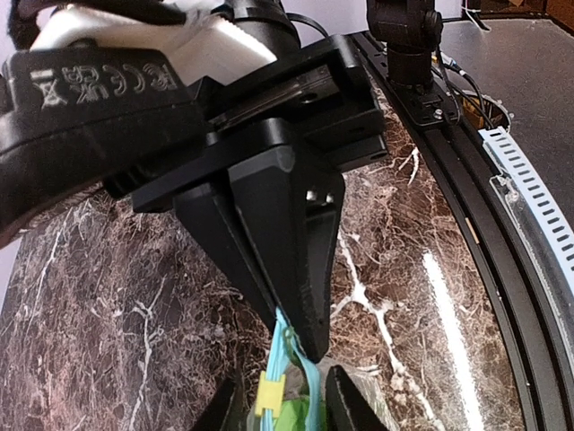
Q1. Give the depth of pixel (357, 138) relative to the camera. Give it in cm.
A1. The camera is 11.4 cm from pixel (357, 138).

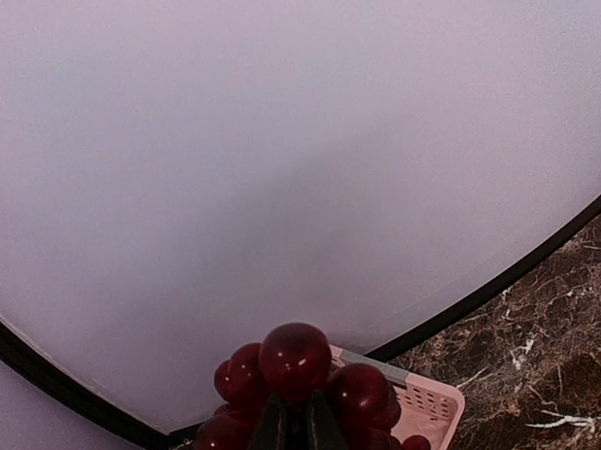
Q2. Give the depth of pixel (27, 155) relative to the camera. Give it in cm.
A2. The camera is 21.7 cm from pixel (27, 155).

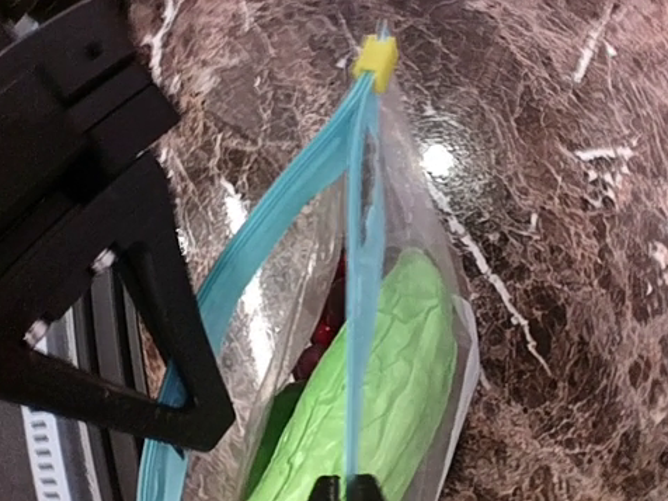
Q3. Give the depth of pixel (107, 313) relative to the camera. Give it in cm.
A3. The camera is 30.9 cm from pixel (107, 313).

